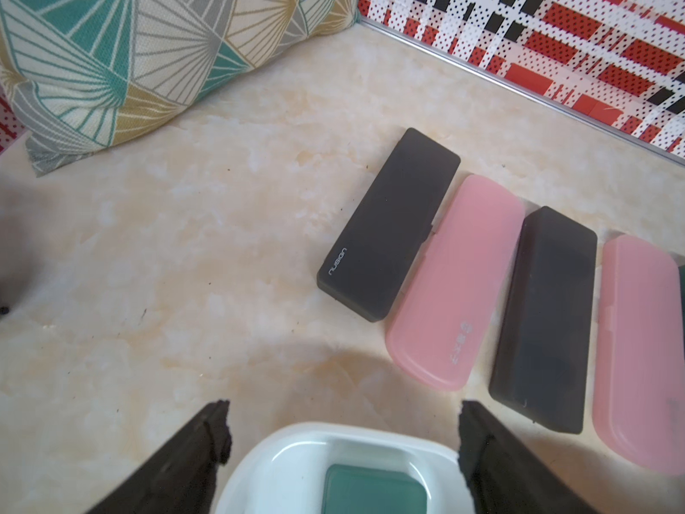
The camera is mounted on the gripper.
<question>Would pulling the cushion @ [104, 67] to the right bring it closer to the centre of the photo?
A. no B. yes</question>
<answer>B</answer>
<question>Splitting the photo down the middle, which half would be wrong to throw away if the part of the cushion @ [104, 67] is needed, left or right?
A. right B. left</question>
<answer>B</answer>
